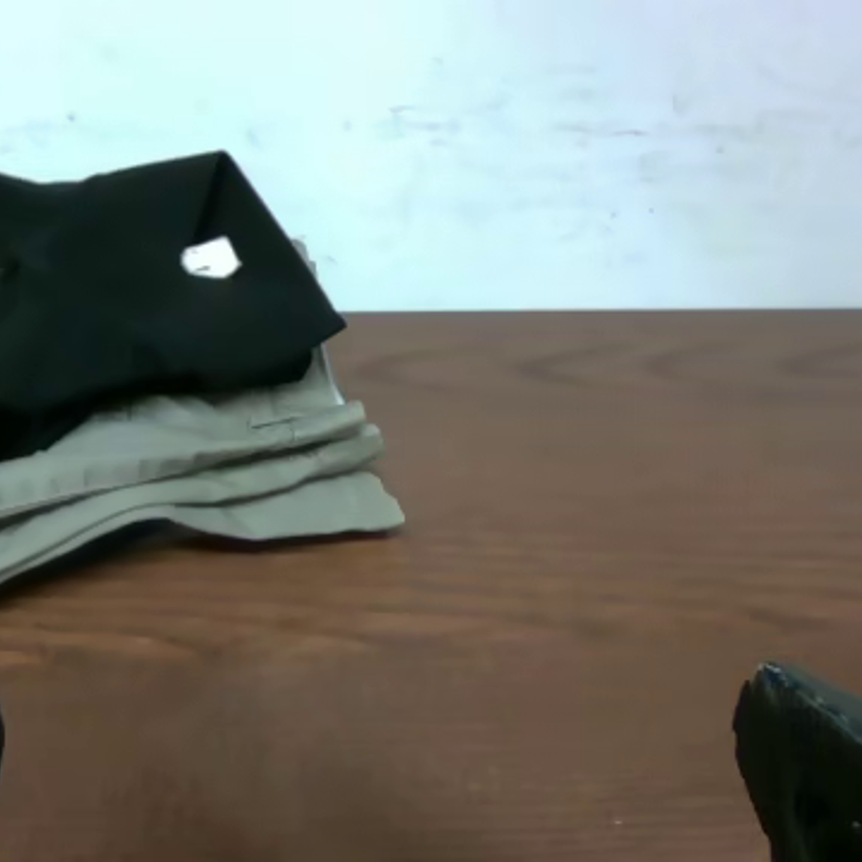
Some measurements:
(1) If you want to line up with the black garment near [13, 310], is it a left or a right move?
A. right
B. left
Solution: B
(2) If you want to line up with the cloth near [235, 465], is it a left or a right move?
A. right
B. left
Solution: B
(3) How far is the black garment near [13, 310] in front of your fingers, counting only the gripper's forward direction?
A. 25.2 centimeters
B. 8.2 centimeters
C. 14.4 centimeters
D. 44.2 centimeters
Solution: A
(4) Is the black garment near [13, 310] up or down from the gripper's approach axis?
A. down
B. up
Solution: A
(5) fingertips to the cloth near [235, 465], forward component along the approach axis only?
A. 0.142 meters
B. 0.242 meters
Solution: B
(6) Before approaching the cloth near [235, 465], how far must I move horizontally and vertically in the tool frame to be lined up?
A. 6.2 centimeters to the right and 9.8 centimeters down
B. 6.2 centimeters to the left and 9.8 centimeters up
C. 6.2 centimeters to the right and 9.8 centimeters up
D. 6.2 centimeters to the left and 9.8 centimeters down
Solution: D
